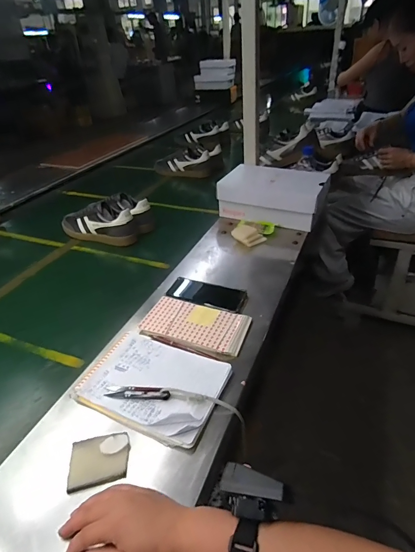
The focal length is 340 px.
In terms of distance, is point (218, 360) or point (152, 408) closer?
point (152, 408)

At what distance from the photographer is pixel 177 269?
2.674ft

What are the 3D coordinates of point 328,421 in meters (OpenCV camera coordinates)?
(0.407, 0.488, 1.156)

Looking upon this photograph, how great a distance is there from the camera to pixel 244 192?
1011 millimetres

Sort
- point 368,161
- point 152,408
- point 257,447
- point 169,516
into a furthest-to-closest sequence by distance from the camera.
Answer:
1. point 368,161
2. point 257,447
3. point 152,408
4. point 169,516

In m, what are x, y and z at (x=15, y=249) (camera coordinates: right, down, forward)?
(-0.721, -0.101, 1.293)

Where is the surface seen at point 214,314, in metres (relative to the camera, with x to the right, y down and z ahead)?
(0.013, 0.076, 0.677)

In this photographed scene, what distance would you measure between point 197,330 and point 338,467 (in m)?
0.784

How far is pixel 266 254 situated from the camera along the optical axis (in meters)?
0.885

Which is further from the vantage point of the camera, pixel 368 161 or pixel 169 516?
pixel 368 161

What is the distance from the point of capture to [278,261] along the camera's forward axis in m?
0.848

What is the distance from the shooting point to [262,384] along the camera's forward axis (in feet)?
4.035

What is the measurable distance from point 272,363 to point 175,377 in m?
0.788

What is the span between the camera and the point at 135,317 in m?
0.712

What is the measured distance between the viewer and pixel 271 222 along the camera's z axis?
3.204 feet

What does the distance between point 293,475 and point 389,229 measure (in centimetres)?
95.6

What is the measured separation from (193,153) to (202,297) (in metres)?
0.873

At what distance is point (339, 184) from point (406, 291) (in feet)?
1.741

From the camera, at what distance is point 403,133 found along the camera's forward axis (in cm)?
128.9

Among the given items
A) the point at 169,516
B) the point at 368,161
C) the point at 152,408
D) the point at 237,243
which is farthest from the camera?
the point at 368,161

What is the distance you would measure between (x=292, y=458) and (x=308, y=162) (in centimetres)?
95.7

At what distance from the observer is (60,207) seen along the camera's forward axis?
142.8cm
